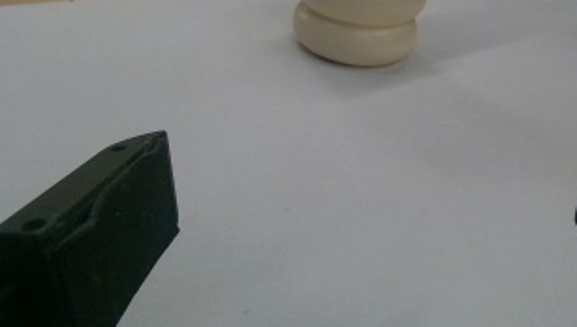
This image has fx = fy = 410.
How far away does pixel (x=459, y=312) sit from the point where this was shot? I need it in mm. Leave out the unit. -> 154
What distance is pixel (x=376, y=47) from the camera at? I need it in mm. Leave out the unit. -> 297
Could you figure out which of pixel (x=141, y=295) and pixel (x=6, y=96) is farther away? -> pixel (x=6, y=96)
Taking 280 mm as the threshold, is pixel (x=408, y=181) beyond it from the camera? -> No.
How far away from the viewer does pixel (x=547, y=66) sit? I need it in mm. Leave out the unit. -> 338
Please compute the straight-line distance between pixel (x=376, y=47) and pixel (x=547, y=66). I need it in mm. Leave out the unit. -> 172
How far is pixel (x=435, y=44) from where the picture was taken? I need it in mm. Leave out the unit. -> 359
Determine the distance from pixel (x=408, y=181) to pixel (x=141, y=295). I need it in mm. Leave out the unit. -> 134
